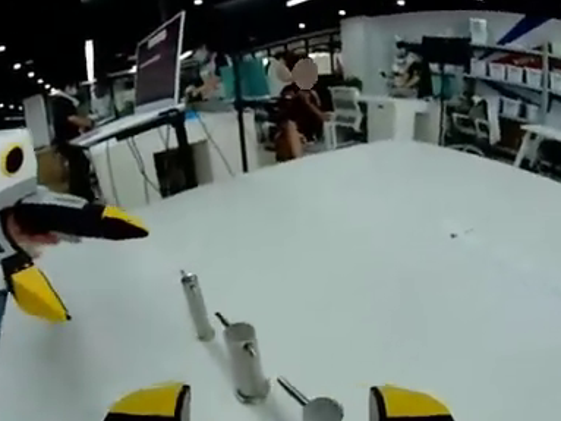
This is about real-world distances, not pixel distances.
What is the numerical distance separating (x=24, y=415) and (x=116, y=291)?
0.629 feet

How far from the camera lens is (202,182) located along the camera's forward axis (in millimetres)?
2267

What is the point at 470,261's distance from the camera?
0.330 meters

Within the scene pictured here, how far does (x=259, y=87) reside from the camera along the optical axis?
1.863 m

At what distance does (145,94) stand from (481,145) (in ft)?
15.386

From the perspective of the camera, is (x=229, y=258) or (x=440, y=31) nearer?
(x=229, y=258)

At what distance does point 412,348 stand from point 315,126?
245.0 cm

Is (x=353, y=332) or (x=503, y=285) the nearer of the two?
(x=353, y=332)

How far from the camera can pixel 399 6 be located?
4753mm

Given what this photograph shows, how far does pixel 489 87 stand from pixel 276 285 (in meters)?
5.699

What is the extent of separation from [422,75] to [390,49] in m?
1.373

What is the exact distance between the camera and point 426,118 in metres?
3.679

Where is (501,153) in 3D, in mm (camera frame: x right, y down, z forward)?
(3525, -1036, 4006)

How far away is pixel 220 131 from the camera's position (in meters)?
2.198

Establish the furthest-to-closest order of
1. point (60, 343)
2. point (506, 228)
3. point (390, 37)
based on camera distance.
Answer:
point (390, 37) → point (506, 228) → point (60, 343)

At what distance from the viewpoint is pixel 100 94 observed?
13.844 ft

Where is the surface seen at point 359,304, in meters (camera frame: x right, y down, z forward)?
(0.077, 0.089, 0.283)

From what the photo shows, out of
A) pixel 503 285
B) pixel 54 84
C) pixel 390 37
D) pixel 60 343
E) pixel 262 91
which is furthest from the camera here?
pixel 390 37

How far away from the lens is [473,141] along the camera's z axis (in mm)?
3922

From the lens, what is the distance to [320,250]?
1.259 ft

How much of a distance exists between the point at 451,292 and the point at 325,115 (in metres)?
2.529

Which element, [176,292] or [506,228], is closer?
[176,292]

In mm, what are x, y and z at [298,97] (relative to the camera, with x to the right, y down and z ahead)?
(153, -950, 2490)
